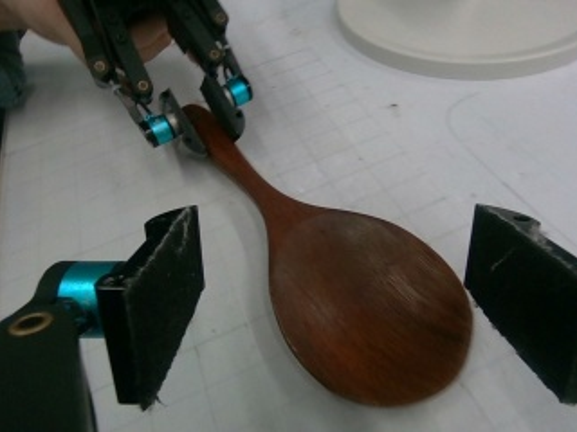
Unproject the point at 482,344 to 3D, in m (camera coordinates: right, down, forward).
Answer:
(0.079, 0.052, 0.157)

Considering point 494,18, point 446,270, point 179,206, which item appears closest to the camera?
point 446,270

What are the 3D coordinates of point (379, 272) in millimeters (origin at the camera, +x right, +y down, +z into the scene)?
(38, 24, 164)

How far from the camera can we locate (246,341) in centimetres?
17.4

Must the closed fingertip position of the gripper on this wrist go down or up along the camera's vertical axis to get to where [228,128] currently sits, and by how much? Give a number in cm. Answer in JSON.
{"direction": "up", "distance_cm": 5.7}

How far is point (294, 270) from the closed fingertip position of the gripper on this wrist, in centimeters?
6.1

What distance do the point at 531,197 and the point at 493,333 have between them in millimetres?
80

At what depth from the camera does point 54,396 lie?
0.159ft

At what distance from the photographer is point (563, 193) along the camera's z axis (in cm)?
19.5

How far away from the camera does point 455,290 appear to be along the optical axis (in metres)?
0.159

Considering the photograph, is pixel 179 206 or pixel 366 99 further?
pixel 366 99

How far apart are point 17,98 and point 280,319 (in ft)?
0.995

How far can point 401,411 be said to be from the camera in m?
0.148

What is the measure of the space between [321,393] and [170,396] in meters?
0.063

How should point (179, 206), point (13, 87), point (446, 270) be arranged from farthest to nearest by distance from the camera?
point (13, 87) > point (179, 206) > point (446, 270)

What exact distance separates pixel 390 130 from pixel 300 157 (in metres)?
0.058

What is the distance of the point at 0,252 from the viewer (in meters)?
0.229

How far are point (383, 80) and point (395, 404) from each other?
21.1 cm

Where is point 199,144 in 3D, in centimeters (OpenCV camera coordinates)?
(-5.0, -4.0, 22.0)

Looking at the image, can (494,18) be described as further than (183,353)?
Yes

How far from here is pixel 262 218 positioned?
21.4 centimetres

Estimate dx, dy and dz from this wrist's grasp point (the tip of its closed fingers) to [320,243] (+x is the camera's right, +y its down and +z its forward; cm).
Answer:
(0.4, 0.6, 6.4)

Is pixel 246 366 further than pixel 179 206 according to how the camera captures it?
No

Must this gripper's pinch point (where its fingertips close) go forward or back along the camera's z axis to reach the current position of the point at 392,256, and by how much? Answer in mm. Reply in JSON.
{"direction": "forward", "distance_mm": 56}

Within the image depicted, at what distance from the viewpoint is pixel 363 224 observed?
0.180 metres

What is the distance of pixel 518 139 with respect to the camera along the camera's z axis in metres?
0.221

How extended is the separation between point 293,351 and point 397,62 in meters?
0.215
